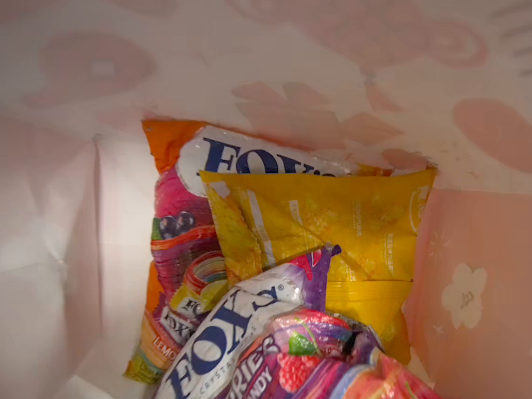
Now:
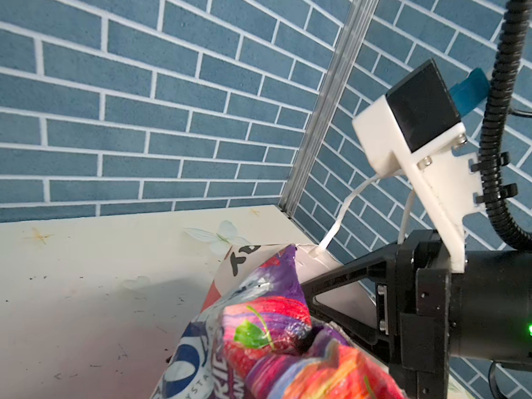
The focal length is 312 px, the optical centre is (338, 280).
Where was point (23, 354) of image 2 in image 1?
out of view
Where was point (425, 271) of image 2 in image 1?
moved
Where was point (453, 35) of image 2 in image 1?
out of view
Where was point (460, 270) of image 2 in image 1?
moved
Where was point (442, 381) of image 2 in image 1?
moved
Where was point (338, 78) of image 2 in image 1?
out of view
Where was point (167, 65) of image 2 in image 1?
out of view
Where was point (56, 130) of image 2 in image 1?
out of view
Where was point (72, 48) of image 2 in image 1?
out of view
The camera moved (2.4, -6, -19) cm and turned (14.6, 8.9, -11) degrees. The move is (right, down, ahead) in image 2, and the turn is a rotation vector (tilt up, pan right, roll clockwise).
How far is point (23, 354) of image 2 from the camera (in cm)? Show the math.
Match in image 1: out of view, so can't triangulate
Depth: about 31.4 cm
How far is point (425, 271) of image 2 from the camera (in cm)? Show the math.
Match in image 1: it moved, so can't triangulate
Depth: about 13.7 cm
